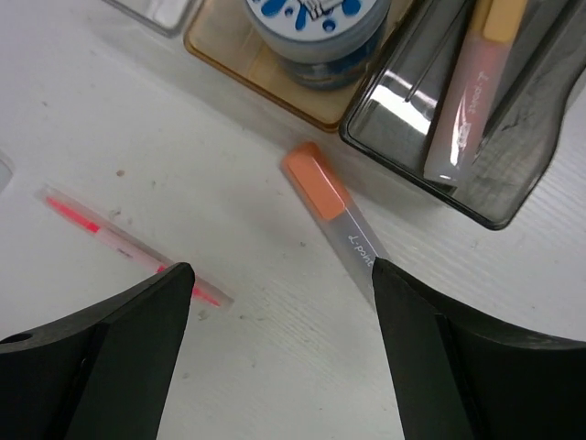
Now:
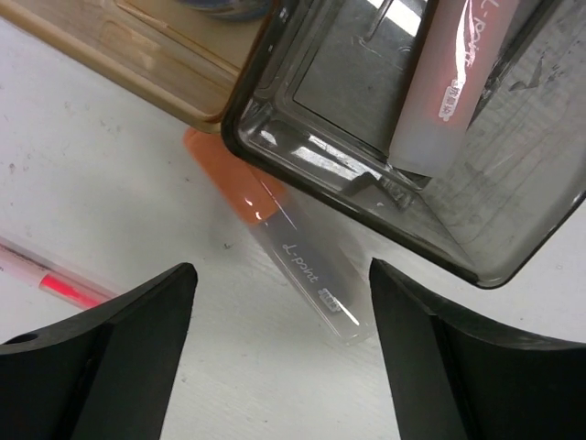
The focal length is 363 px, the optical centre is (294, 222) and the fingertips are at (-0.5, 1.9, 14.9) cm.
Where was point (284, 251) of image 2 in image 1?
[349, 241]
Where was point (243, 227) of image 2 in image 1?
[315, 228]
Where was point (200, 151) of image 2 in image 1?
[292, 170]
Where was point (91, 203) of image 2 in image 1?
[204, 210]
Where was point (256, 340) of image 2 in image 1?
[318, 327]
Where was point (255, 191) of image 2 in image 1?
[330, 195]
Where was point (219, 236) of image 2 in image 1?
[296, 236]
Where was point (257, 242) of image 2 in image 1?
[326, 239]
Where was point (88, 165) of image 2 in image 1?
[208, 182]
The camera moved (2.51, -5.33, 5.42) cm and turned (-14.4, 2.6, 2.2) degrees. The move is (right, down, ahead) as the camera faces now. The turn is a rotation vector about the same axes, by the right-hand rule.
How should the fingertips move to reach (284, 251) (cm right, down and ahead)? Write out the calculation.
Match in image 1: (349, 241)
Lens distortion: small
Corrected for the turn = (349, 241) rotated by (14.4, -2.6, -2.2) degrees = (332, 147)
Parallax in y = 147 - 251 = -104 px
Pixels from centre = 147 - 222 = -75 px
Depth = (focal length × move down - pixels from centre × move ahead) / parallax = (363 × (-5.33) - (-75) × 5.42) / (-104) = (-1934.79 - (-406.5)) / (-104) = -1528.29 / (-104) = 14.7 cm
Right of the camera = (x - centre x) × depth / focal length = (284 - 294) × 14.7 / 363 = -0.4 cm
Down from the camera = (y - centre y) × depth / focal length = (251 - 222) × 14.7 / 363 = 1.2 cm
Offset = (right, down, depth) - fingertips = (-0.4, 1.2, 14.7) - (-0.5, 1.9, 14.9) = (0.1, -0.7, -0.2) cm
Is that point where the fingertips would close? yes
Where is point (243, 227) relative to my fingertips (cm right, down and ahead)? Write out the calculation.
Match in image 1: (315, 228)
Lens distortion: small
Corrected for the turn = (315, 228) rotated by (14.4, -2.6, -2.2) degrees = (297, 135)
Parallax in y = 135 - 227 = -92 px
Pixels from centre = 135 - 222 = -87 px
Depth = (focal length × move down - pixels from centre × move ahead) / parallax = (363 × (-5.33) - (-87) × 5.42) / (-92) = (-1934.79 - (-471.54)) / (-92) = -1463.25 / (-92) = 15.9 cm
Right of the camera = (x - centre x) × depth / focal length = (243 - 294) × 15.9 / 363 = -2.2 cm
Down from the camera = (y - centre y) × depth / focal length = (227 - 222) × 15.9 / 363 = 0.2 cm
Offset = (right, down, depth) - fingertips = (-2.2, 0.2, 15.9) - (-0.5, 1.9, 14.9) = (-1.7, -1.7, 1.0) cm
Is that point where the fingertips would close? no
